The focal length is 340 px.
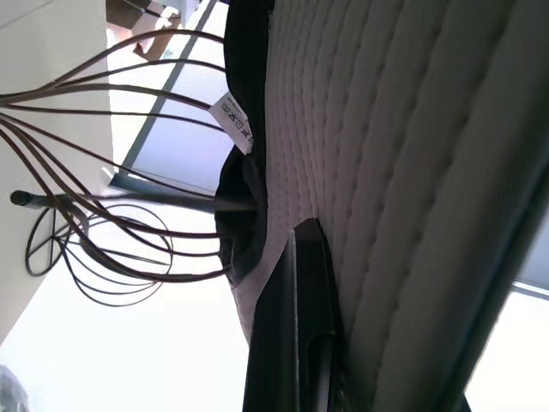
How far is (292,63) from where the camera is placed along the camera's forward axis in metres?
0.102

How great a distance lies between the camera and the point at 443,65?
0.145 feet

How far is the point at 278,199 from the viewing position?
5.03 inches

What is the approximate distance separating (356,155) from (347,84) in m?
0.015

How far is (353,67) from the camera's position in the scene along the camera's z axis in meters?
0.065

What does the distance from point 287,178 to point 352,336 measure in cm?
6.2

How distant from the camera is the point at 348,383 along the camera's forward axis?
0.065 m

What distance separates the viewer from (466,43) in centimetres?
4.1

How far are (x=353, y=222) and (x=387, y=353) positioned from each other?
23 millimetres

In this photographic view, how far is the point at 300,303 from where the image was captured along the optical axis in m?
0.065

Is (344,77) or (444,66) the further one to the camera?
(344,77)

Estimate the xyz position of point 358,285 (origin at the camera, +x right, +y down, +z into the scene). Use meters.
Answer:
(0.016, 0.015, 0.062)

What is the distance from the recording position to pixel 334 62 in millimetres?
72

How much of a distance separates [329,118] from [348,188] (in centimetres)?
1.8

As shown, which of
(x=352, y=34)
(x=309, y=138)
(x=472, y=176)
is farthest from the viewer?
(x=309, y=138)

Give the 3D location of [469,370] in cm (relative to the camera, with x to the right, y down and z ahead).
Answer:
(2.8, 2.4, 4.7)

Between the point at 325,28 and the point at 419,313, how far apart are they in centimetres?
6.5

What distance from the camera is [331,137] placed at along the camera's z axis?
0.074 m

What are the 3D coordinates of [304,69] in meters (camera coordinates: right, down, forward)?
(0.009, -0.036, 0.090)

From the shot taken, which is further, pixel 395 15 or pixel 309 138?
pixel 309 138

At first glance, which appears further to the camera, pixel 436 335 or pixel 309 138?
pixel 309 138

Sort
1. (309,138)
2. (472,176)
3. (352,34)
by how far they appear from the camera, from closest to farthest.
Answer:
(472,176) < (352,34) < (309,138)

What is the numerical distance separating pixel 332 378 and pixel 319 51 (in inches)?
2.84
